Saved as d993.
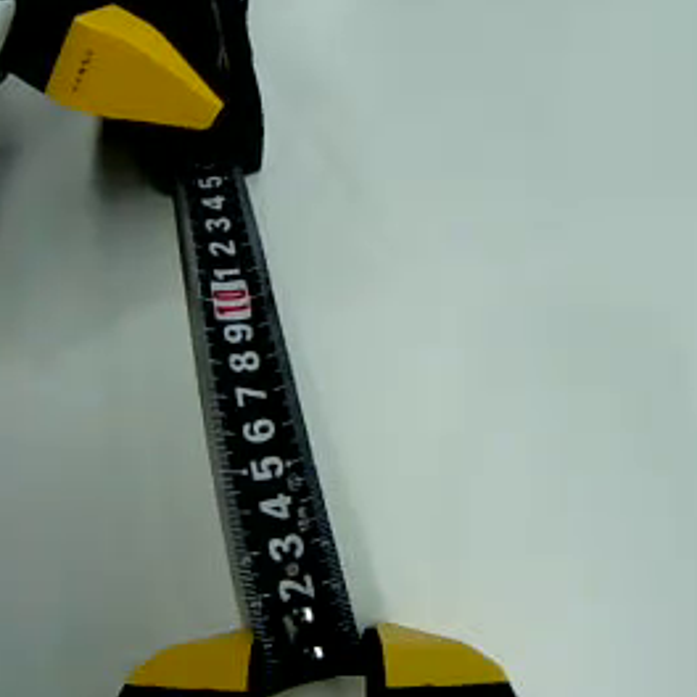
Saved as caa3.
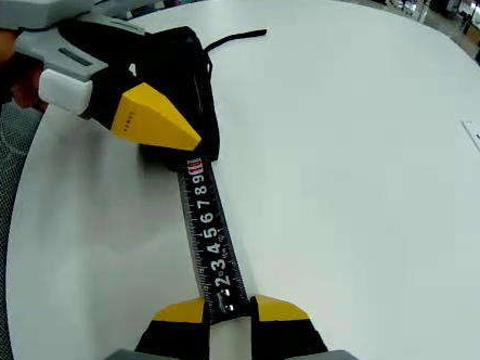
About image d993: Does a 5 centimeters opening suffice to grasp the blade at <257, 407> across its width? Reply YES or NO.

YES

